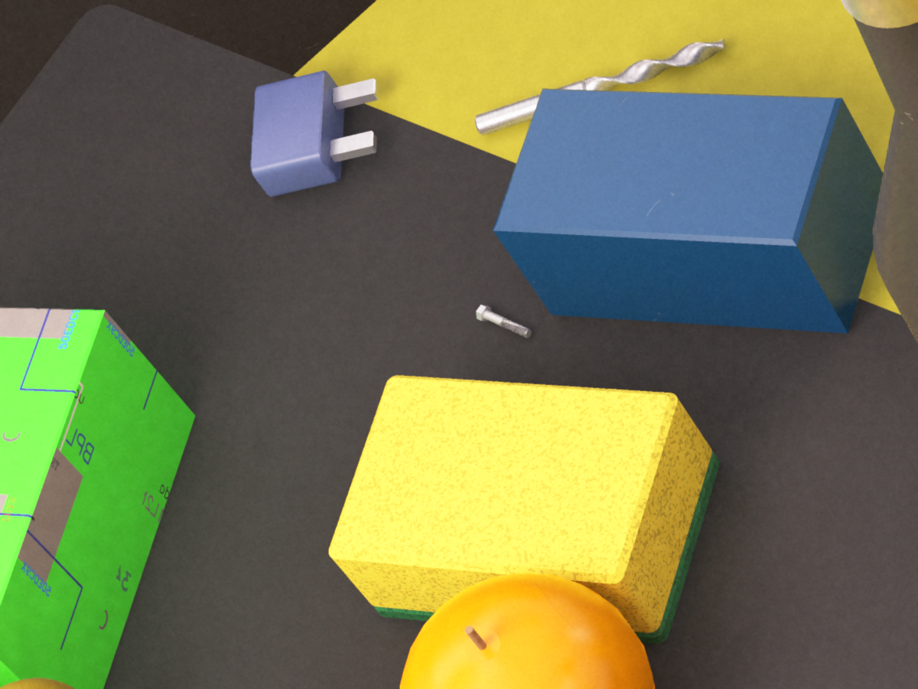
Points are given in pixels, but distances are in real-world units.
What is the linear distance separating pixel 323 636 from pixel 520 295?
0.130 m

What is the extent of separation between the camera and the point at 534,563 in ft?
3.759

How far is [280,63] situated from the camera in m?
1.663

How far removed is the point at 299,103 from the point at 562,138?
132mm

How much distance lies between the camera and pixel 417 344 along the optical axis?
126.0 cm

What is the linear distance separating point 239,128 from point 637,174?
0.198m

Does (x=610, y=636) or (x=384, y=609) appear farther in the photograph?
(x=384, y=609)

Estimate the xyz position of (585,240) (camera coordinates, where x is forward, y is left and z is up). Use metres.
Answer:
(1.193, -0.039, 0.032)

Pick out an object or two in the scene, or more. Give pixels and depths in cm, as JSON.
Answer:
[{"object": "charger", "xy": [306, 132], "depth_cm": 130.4}, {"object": "block", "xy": [694, 208], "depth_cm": 117.8}]

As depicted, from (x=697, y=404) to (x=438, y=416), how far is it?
3.19 inches

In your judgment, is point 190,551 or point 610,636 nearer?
point 610,636

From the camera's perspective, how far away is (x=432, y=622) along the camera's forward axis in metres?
1.122

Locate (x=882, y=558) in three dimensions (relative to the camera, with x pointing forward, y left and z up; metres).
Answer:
(1.148, -0.124, -0.063)

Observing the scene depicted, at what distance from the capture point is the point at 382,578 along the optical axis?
3.873 ft

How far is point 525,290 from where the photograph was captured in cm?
125.5

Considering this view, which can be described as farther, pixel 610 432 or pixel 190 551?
pixel 190 551

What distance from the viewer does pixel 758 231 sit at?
1163mm

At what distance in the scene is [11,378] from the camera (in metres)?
1.229
